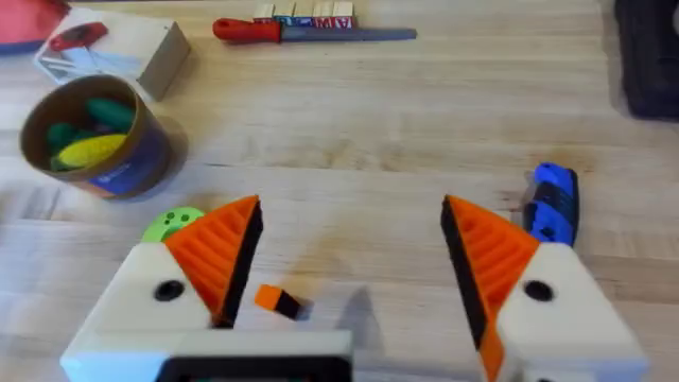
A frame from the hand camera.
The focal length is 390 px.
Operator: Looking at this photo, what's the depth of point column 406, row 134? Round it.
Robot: 51 cm.
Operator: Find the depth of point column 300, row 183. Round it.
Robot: 49 cm.
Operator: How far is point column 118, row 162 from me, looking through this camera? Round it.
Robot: 43 cm.
